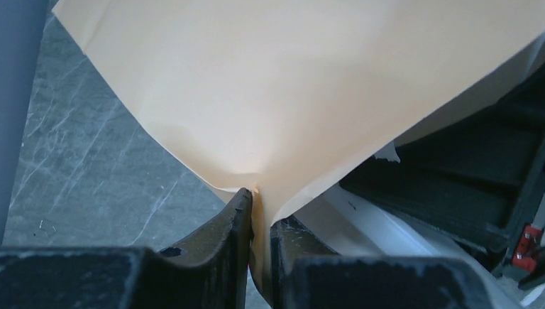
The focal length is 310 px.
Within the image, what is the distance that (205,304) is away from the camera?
5.2 centimetres

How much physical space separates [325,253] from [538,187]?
0.114 metres

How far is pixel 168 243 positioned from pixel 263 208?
9.26 inches

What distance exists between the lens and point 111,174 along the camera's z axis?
33.2 centimetres

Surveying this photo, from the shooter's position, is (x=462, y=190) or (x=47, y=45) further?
(x=47, y=45)

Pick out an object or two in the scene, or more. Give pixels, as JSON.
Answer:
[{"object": "paper bag", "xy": [293, 79]}]

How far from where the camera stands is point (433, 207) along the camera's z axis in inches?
5.72

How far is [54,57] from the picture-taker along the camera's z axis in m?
0.349

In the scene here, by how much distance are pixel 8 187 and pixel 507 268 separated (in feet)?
1.544

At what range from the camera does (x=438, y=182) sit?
0.501 ft

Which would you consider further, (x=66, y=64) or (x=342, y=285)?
(x=66, y=64)

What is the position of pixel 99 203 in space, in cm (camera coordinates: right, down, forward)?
(-18.9, 5.4, 33.4)

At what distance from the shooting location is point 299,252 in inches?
2.83

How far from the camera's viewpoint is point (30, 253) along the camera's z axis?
33mm

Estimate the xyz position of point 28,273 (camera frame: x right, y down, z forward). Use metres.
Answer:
(-0.026, 0.013, 0.032)

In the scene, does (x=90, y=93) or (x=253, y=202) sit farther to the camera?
(x=90, y=93)

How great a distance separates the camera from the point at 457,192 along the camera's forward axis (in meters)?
0.145

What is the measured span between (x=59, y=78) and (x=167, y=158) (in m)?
0.163
